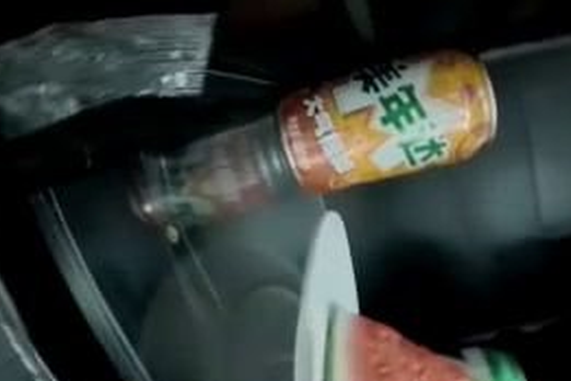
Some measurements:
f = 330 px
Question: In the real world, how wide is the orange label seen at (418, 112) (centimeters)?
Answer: 5.8 centimeters.

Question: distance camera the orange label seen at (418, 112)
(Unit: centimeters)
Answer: 15.6 centimeters.

